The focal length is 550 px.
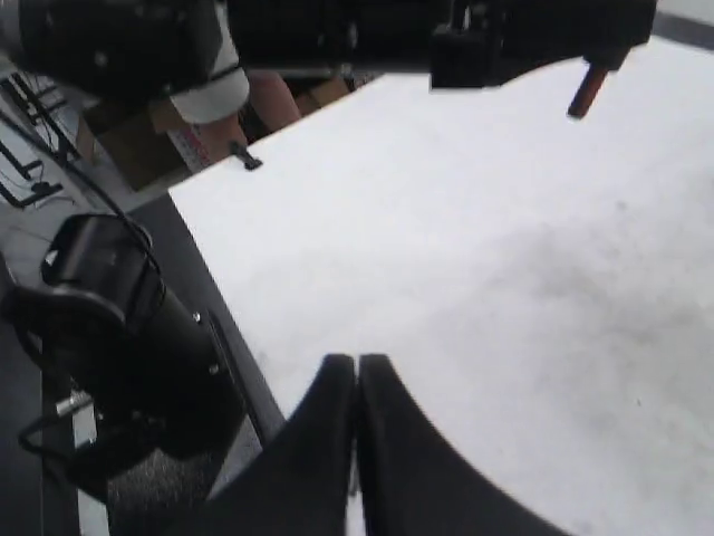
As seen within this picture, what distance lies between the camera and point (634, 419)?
357 mm

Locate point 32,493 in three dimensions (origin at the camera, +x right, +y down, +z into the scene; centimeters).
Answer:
(-24.1, 18.5, 40.7)

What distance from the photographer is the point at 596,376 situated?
0.38 m

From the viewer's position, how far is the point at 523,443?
14.42 inches

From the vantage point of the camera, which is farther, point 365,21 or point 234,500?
point 365,21

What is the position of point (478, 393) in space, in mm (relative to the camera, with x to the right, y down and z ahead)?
(89, 110, 401)

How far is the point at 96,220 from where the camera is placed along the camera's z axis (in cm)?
39.6

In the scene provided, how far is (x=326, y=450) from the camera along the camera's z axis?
7.9 cm

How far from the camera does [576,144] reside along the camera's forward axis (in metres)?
0.57

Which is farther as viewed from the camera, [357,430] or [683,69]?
[683,69]

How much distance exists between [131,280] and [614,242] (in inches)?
15.14

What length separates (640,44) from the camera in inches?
9.76

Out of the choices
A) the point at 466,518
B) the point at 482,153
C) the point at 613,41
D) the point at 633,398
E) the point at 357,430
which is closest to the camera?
the point at 466,518

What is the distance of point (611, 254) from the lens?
455 mm

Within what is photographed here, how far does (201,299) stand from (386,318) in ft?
0.67

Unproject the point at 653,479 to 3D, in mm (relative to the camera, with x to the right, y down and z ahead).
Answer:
(178, 142, 330)

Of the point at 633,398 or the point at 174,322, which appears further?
the point at 174,322

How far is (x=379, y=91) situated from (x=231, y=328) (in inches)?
16.23

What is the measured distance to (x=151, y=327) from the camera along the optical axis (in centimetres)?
40.9

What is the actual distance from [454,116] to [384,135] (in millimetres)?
89

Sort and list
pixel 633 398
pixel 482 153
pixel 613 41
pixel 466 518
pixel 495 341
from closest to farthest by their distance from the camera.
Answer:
pixel 466 518
pixel 613 41
pixel 633 398
pixel 495 341
pixel 482 153

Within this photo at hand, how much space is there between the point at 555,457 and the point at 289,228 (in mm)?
356

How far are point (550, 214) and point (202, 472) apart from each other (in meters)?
0.37
